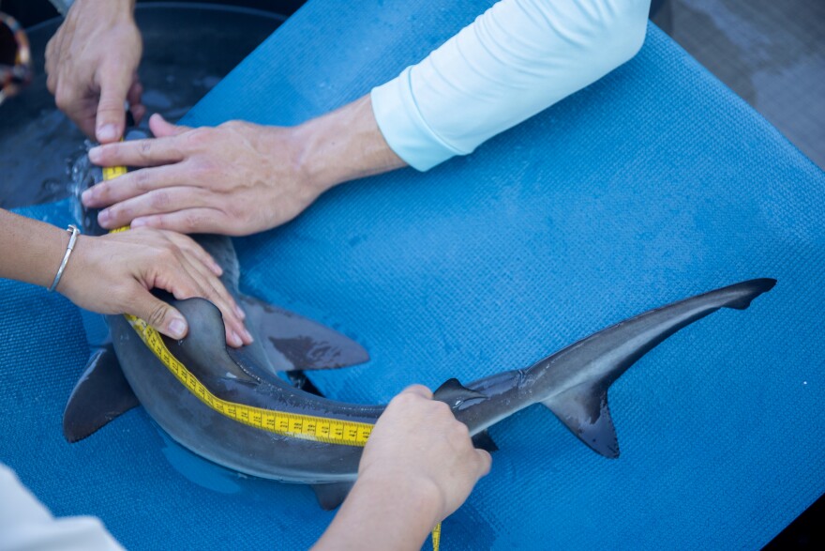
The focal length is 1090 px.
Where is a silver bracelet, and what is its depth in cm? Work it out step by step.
Position in the image: (67, 255)
Opposite edges: (50, 292), (75, 225)
Span in the image = sqrt((75 - 50)^2 + (292 - 225)^2) = 72 px
Real span: about 6.0 cm
Depth = focal length * real span / span in the image = 1090 * 6.0 / 72 = 90.8 cm
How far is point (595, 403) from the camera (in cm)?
91.6
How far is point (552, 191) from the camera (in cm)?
111.1
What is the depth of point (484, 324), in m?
1.08
